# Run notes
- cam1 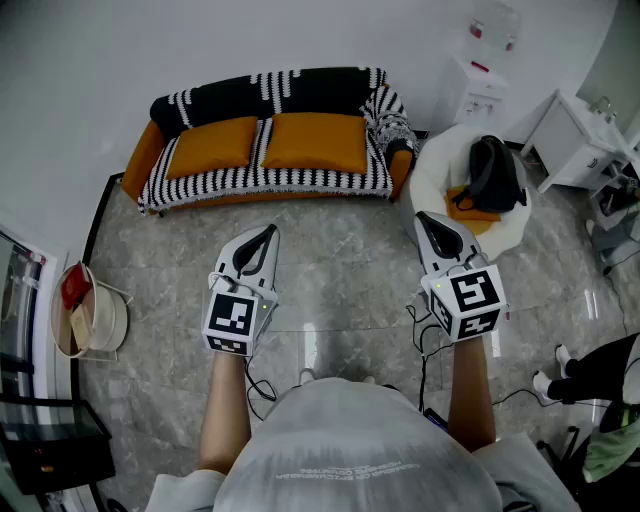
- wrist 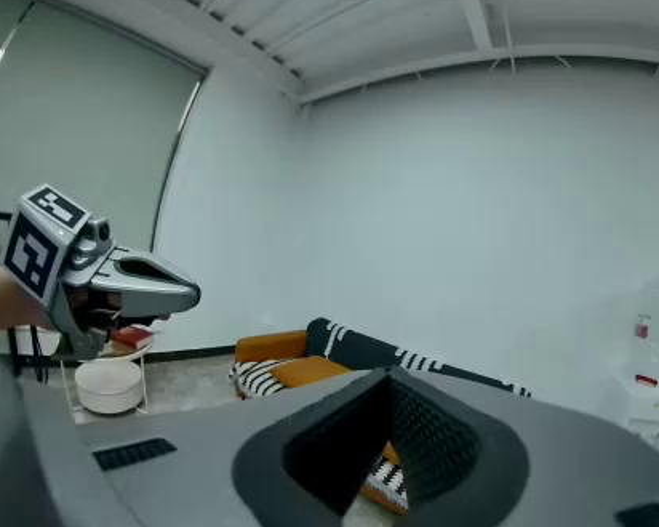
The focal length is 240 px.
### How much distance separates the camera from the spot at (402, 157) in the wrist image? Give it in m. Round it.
1.5 metres.

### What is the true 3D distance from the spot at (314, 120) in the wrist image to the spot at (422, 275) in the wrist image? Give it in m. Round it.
1.9 metres.

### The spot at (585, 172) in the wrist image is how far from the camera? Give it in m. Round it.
0.7 metres.

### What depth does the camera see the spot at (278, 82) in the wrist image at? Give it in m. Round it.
2.0 metres.

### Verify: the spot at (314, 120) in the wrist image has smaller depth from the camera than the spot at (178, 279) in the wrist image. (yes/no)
No.

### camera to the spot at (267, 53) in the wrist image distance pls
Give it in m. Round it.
1.9 metres.

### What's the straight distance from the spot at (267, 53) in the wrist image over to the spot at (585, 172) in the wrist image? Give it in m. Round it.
2.7 metres.

